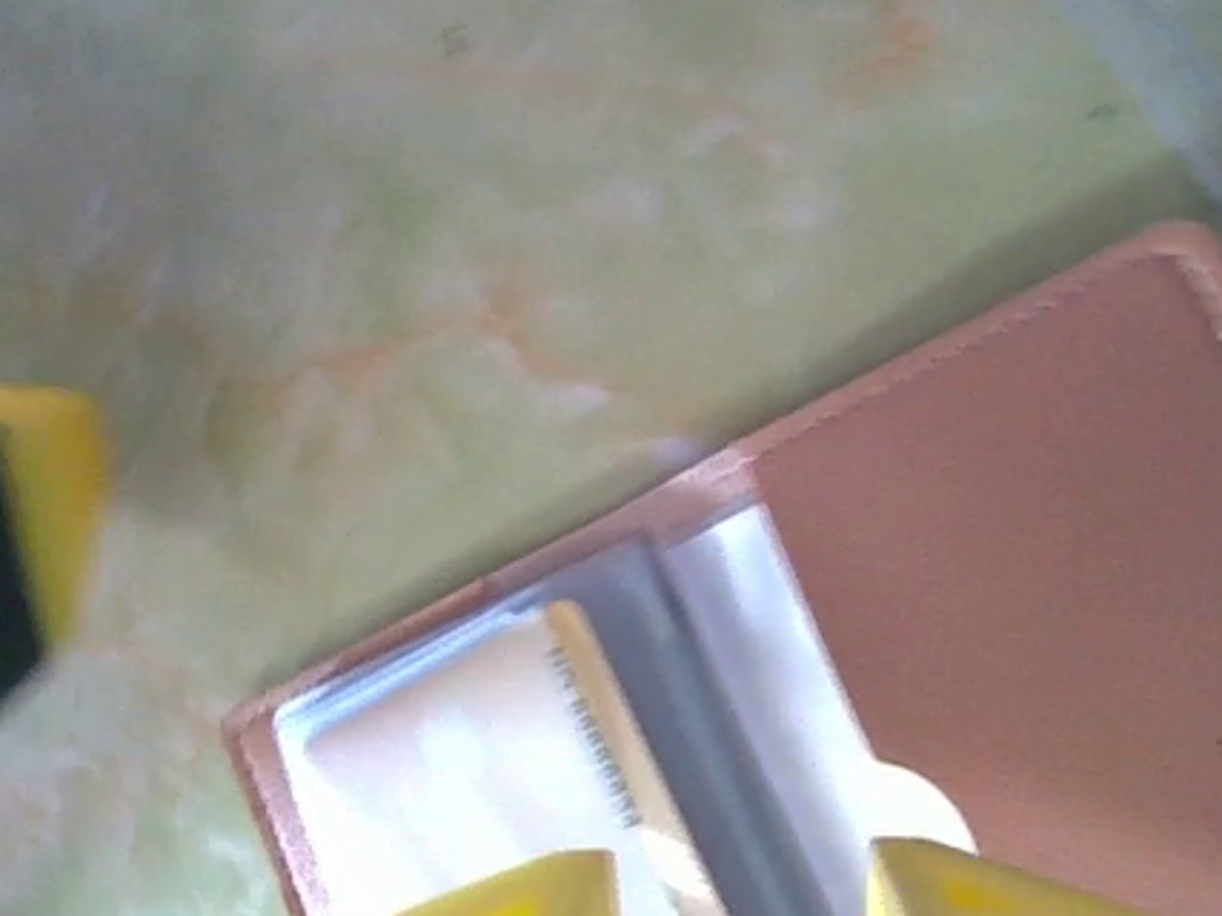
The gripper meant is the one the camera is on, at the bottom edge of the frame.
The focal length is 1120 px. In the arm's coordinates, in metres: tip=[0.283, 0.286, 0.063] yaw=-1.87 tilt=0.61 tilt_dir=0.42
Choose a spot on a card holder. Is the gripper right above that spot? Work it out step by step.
Card holder: at (1086, 545)
Going straight down, the gripper lands at: (907, 756)
Gap right in the image ≈ 0.021 m
Gap up in the image ≈ 0.025 m
Image right, in the arm's axes = (cos(yaw), sin(yaw)) = (cos(-1.87), sin(-1.87)) = (-0.295, -0.956)
Image up, in the arm's axes = (-sin(yaw), cos(yaw)) = (0.956, -0.295)
Move = gap right * image right + gap up * image up = 0.021 * (-0.295, -0.956) + 0.025 * (0.956, -0.295) = (0.018, -0.027) m
Goal = tip + move = (0.283, 0.286) + (0.018, -0.027) = (0.301, 0.259) m
Distance to move = sqrt(0.018^2 + (-0.027)^2) = 0.032 m
Lined up (within 0.02 m)? 0.032 >= 0.02, so no
